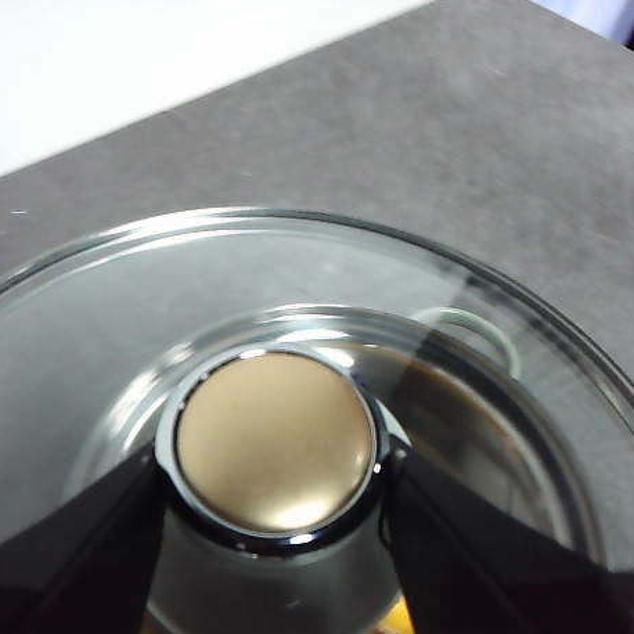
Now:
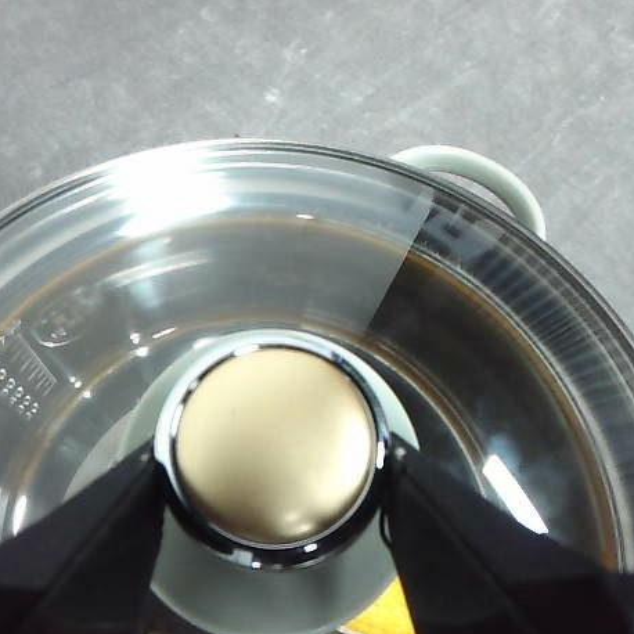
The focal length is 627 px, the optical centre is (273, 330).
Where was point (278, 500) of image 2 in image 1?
moved
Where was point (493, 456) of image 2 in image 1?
hidden
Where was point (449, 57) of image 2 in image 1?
[457, 242]
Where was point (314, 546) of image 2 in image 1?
moved
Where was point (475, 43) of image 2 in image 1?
[476, 234]
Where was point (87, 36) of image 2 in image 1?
hidden
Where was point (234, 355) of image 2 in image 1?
moved
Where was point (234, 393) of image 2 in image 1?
moved
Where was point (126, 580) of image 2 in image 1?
on the gripper
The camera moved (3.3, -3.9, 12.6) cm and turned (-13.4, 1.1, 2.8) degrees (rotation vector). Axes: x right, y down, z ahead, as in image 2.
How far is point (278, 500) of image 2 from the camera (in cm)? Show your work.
In image 1: it moved, so can't triangulate
Depth by eye ≈ 10.7 cm
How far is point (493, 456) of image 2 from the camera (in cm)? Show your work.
In image 1: hidden, so can't triangulate
Depth by eye ≈ 23.0 cm
